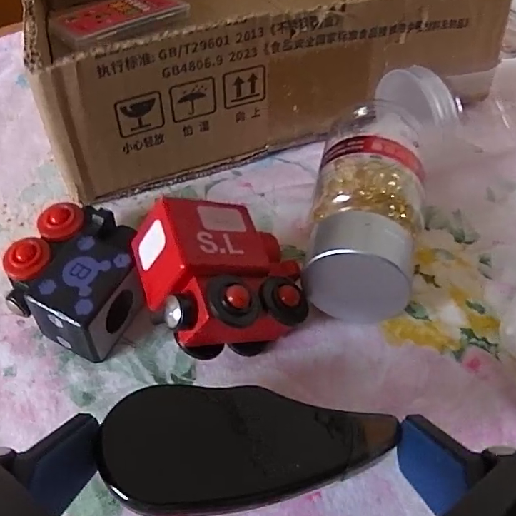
Before I go further, how long is the flat black case near (236, 452) in cm?
=> 8 cm.
distance camera the flat black case near (236, 452)
(in cm)
=> 14 cm.
